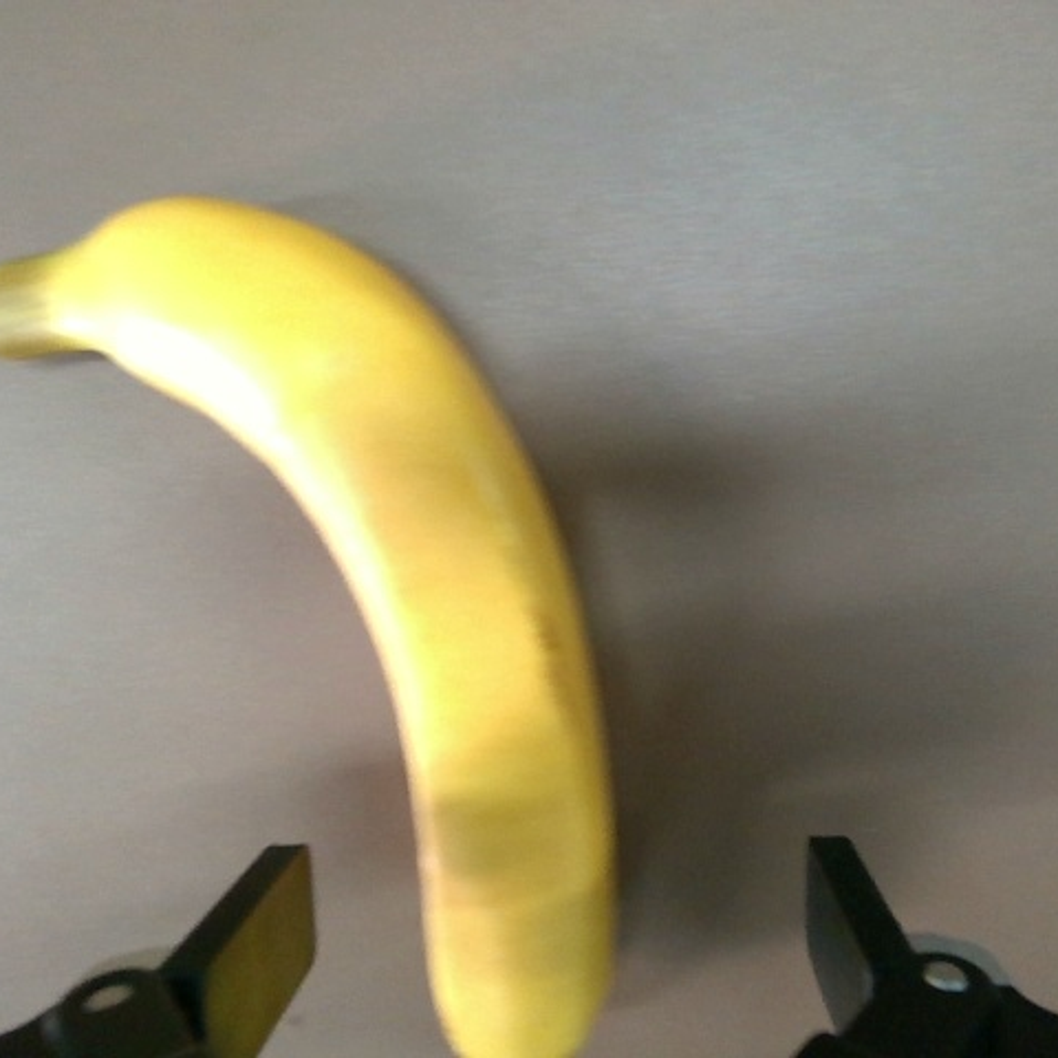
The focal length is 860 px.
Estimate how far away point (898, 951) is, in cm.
11.3
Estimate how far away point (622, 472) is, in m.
0.171
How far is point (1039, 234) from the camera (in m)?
0.157
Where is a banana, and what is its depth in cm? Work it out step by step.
Pixel: (457, 596)
Edges: (122, 212), (613, 923)
Span in pixels = sqrt((613 - 122)**2 + (923 - 212)**2) = 864 px
Physical span ~ 15.8 cm
Depth = focal length * physical span / span in pixels = 860 * 15.8 / 864 = 15.7 cm
